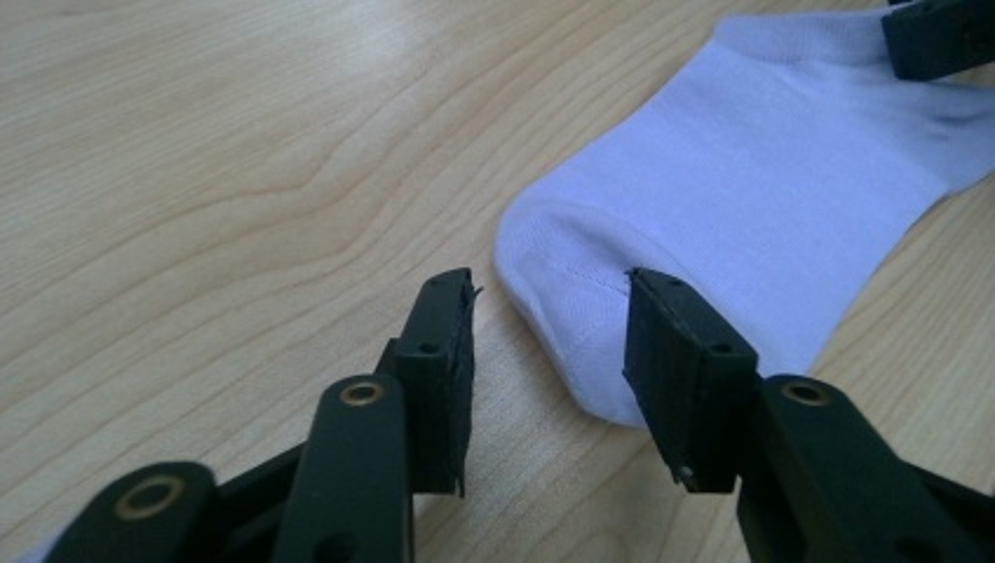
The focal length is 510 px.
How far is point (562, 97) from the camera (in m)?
0.164
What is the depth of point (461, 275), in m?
0.095
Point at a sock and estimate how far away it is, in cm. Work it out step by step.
Position in the image: (754, 188)
Edges: (655, 94), (843, 313)
Size in pixels = √((843 - 655)² + (313 - 94)²) = 289 px
Real size ≈ 8.5 cm
Depth = focal length · real size / size in pixels = 510 · 8.5 / 289 = 15.0 cm
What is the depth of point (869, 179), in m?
0.152
